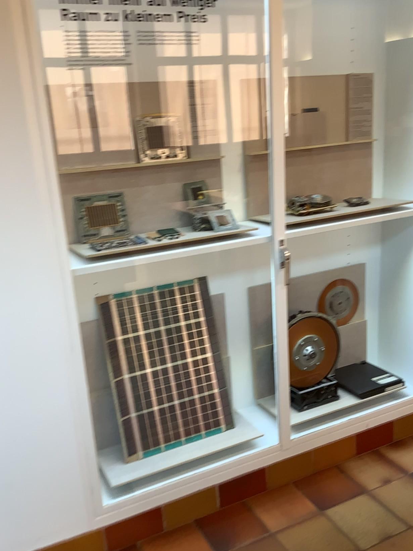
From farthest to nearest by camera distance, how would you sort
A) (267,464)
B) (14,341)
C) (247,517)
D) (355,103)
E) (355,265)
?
(355,265) > (355,103) > (267,464) > (247,517) > (14,341)

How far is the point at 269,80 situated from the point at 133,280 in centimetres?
101

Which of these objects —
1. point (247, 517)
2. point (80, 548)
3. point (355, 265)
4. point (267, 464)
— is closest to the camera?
point (80, 548)

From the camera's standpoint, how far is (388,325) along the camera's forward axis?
9.50 feet

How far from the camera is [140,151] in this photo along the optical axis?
7.22 feet

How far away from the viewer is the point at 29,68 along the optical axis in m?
1.78

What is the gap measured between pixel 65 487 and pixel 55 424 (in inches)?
10.5

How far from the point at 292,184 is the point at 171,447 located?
1.33m

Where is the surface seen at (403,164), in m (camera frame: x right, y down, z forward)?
(0.96, -0.54, 2.64)

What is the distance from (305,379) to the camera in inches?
105

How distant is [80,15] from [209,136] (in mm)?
687

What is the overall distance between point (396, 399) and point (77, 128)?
1996 millimetres

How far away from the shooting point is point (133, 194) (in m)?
2.22

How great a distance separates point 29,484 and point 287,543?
3.32ft

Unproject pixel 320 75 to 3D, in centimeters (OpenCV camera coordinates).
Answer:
(53, -94, 254)

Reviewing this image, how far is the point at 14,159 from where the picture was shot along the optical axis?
5.43 ft

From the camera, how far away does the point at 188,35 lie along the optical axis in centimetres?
221

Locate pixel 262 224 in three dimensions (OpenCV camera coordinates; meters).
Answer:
(0.24, -0.22, 2.32)

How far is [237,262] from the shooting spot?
8.50 ft

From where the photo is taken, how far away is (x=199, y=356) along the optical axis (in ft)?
8.05

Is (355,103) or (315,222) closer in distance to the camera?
(315,222)

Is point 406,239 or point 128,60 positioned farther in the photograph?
point 406,239

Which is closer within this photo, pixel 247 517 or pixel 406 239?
pixel 247 517
